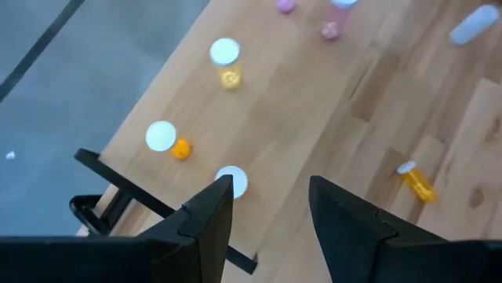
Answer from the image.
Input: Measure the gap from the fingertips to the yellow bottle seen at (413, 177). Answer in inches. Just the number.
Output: 14.5
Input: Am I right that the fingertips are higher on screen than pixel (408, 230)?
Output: yes
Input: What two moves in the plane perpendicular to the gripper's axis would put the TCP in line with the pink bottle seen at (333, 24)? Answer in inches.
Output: 3.3 to the right, 3.4 up
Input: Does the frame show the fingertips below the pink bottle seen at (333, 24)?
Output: yes
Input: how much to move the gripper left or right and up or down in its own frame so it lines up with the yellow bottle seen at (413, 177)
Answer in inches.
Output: 9.3 to the right, 4.9 down
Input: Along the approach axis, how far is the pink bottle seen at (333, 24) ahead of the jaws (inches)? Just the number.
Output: 9.0
